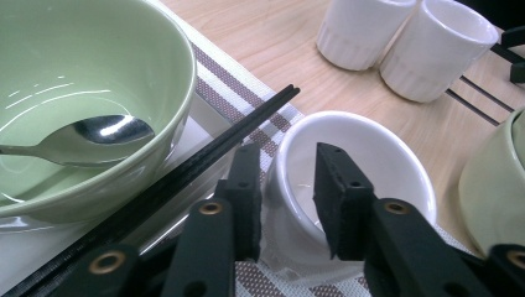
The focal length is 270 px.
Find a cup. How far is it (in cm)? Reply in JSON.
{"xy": [447, 35], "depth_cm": 19.3}
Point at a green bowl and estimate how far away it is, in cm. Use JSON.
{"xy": [97, 57], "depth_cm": 15.2}
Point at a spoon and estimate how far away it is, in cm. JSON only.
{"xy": [92, 144], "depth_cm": 12.9}
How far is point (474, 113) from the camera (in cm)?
26.3
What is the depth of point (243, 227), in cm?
7.3
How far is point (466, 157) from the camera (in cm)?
22.4
